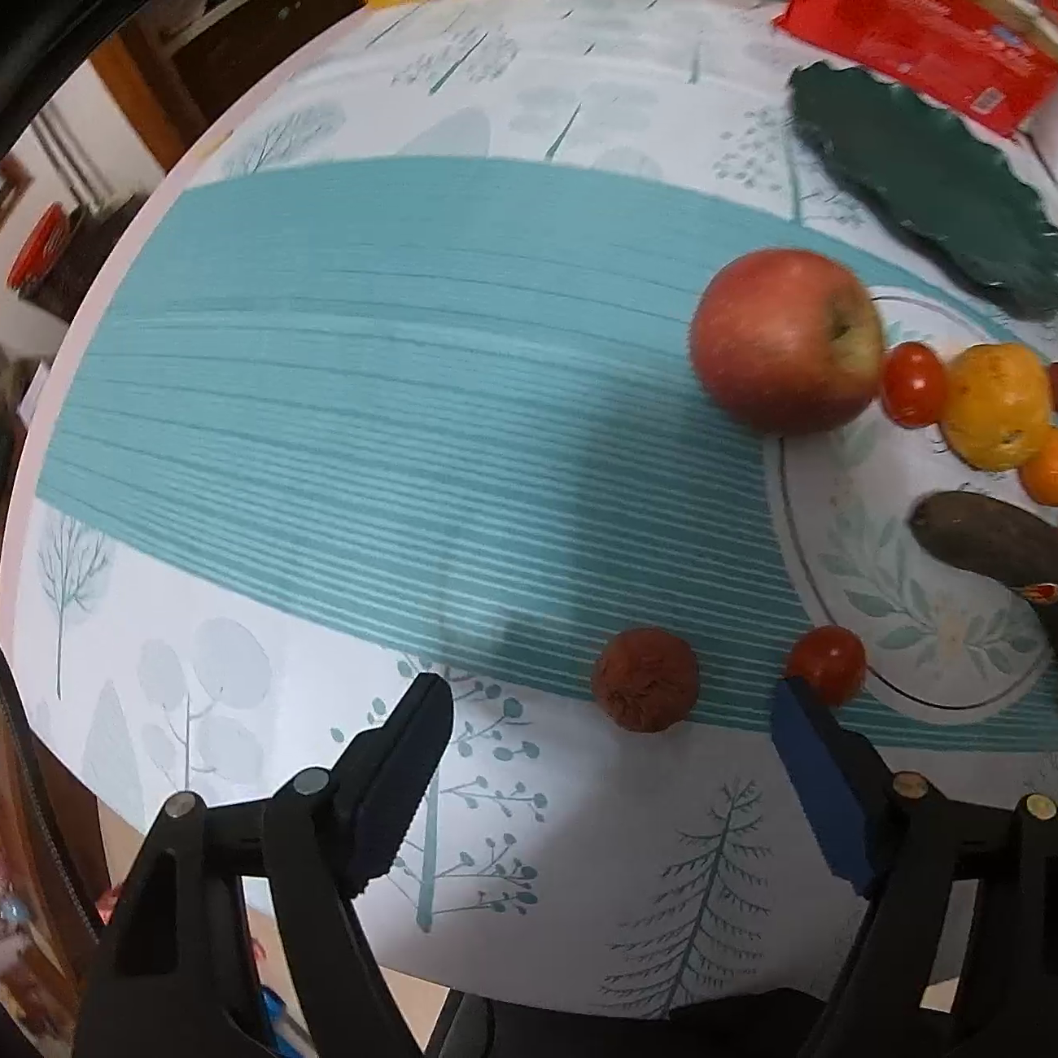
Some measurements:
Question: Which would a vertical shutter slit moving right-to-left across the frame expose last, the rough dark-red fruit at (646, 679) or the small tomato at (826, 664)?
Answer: the rough dark-red fruit

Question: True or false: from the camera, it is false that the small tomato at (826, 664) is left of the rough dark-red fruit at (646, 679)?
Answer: true

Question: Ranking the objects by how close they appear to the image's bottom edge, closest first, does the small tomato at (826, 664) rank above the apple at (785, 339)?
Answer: yes

